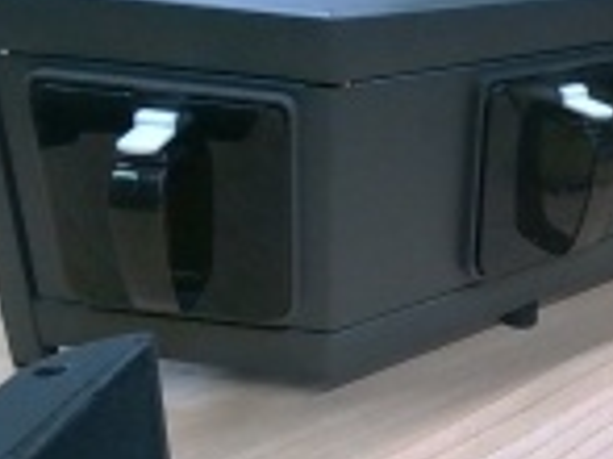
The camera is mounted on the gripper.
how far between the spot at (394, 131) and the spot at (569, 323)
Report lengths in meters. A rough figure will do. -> Just about 0.14 metres.
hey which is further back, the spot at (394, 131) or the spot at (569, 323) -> Looks like the spot at (569, 323).
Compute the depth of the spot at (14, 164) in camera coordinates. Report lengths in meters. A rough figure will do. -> The depth is 0.35 metres.
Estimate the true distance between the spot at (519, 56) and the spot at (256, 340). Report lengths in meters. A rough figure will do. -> I get 0.15 metres.
